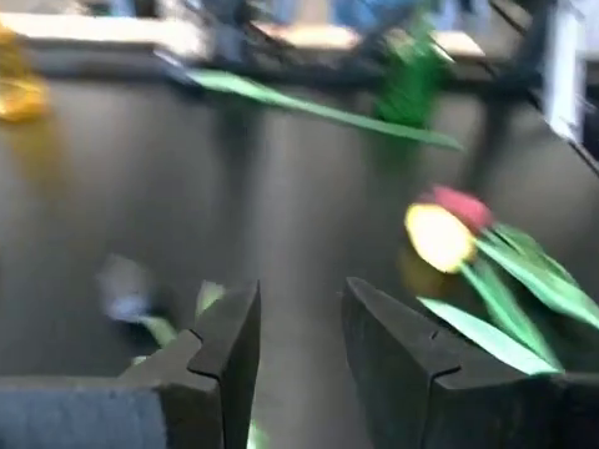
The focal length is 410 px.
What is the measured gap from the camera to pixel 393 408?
0.07m

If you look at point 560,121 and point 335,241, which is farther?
point 560,121

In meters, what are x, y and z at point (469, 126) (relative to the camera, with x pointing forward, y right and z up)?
(0.459, 0.186, 0.108)

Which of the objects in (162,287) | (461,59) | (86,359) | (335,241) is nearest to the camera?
(86,359)

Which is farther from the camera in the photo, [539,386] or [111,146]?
[111,146]

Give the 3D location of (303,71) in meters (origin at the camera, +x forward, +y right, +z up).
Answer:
(0.502, 0.005, 0.189)

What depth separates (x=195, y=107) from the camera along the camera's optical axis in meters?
0.45

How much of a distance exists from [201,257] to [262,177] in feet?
0.35

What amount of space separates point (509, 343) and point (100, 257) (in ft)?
0.93

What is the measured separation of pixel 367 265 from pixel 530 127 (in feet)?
0.97

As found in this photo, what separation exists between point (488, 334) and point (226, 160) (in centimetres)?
25.9

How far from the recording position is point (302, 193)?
0.36 metres

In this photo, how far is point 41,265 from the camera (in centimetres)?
27.9

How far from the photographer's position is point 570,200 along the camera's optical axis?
1.244 ft

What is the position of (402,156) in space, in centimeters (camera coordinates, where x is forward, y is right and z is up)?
(40.8, 10.1, 6.7)

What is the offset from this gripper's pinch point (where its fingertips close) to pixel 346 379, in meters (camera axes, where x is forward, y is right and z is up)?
(0.130, 0.026, -0.072)

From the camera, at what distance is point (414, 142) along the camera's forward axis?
426mm

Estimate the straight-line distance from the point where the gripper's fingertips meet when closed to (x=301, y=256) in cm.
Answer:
19.5

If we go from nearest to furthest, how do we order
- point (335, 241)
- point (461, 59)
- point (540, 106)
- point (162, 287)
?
1. point (162, 287)
2. point (335, 241)
3. point (540, 106)
4. point (461, 59)

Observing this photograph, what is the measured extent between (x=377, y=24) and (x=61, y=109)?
371 mm

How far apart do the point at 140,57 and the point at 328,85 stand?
0.24 m

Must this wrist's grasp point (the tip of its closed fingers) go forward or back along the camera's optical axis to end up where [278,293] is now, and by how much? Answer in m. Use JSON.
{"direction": "forward", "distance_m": 0.169}

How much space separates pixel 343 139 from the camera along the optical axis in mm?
423

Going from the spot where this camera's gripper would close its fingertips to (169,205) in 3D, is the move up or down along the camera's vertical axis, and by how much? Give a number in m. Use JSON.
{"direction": "up", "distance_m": 0.036}

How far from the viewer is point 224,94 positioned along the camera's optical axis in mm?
475

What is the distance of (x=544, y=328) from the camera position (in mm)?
276

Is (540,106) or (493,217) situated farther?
(540,106)
